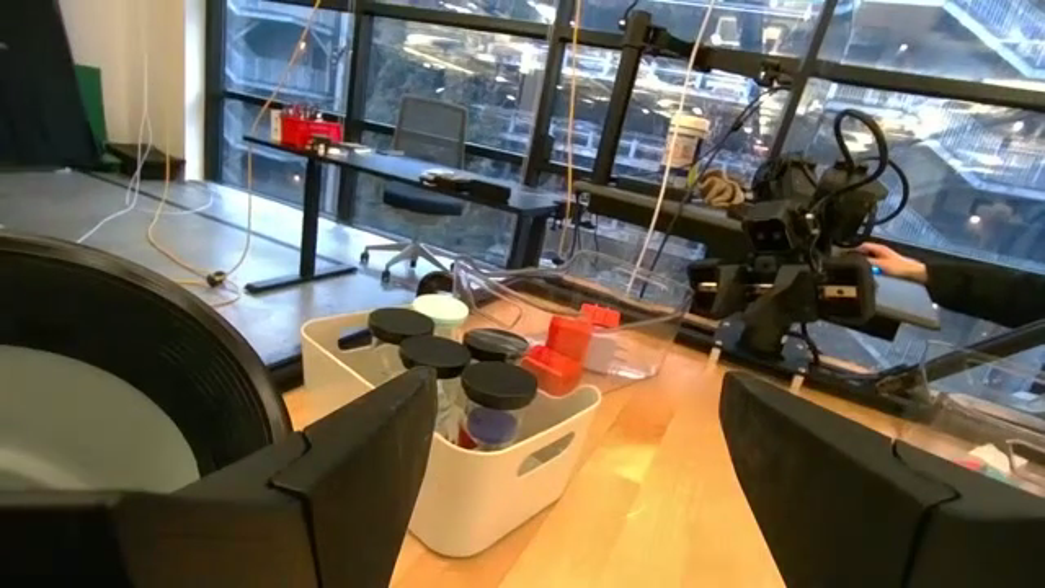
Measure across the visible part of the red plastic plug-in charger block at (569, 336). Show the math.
True size ≈ 4.2 cm
Opposite edges: (549, 332), (587, 341)
Size in the image = √((587 − 549)² + (341 − 332)²) = 39 px
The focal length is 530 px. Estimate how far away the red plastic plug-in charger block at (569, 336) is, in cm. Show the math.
Depth = focal length × true size ÷ size in the image = 530 × 4.2 ÷ 39 = 57.1 cm
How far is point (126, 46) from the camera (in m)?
4.054
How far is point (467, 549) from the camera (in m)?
0.307
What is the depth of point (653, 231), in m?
1.177
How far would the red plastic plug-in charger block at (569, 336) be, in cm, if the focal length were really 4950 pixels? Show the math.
Depth = focal length × true size ÷ size in the image = 4950 × 4.2 ÷ 39 = 533.1 cm
